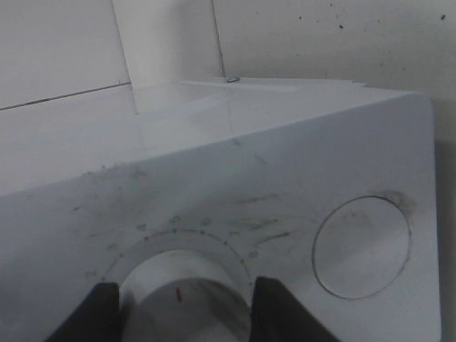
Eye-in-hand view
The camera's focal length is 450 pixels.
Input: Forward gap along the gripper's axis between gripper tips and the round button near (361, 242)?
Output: 2.9 centimeters
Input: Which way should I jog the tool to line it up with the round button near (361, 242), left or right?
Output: Right
